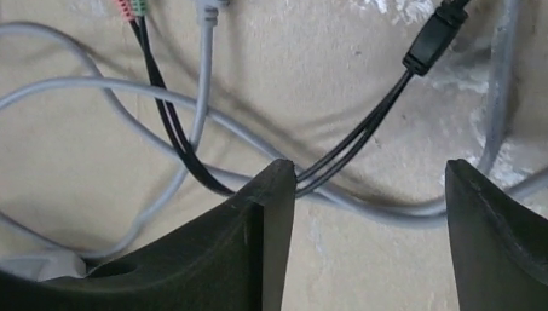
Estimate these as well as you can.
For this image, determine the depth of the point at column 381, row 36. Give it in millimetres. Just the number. 156
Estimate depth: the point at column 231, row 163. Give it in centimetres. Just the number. 22.5
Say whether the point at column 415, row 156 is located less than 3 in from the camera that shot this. nope
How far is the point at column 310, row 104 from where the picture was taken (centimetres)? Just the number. 18.5
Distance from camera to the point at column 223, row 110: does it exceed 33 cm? nope
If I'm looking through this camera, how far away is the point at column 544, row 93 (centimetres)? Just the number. 13.4
